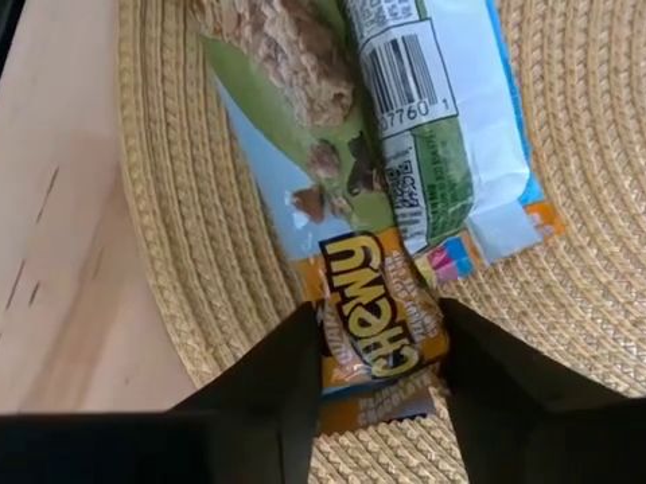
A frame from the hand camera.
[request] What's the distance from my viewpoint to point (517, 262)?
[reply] I'd say 11 cm.
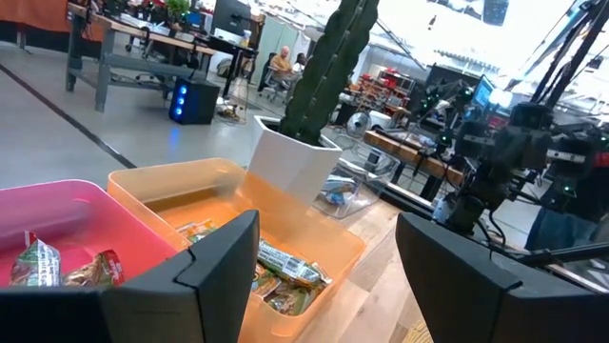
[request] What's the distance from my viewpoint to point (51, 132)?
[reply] I'd say 220 cm.
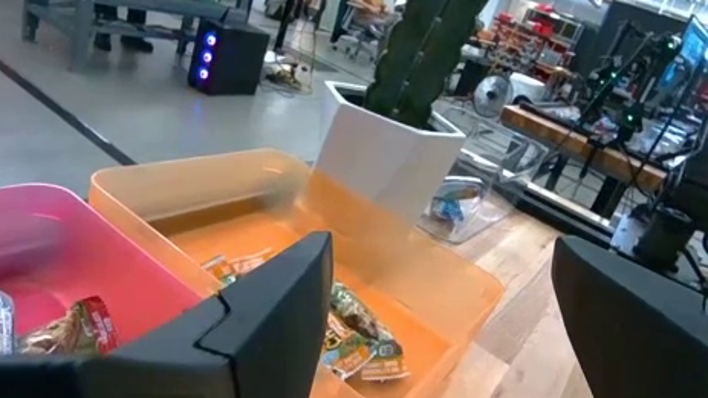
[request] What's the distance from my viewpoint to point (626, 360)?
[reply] I'd say 8 cm.
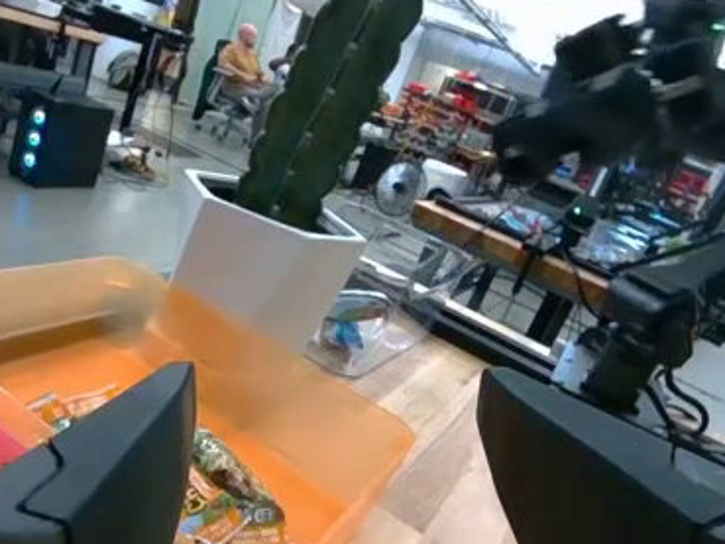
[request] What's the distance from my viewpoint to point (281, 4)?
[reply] I'd say 455 cm.
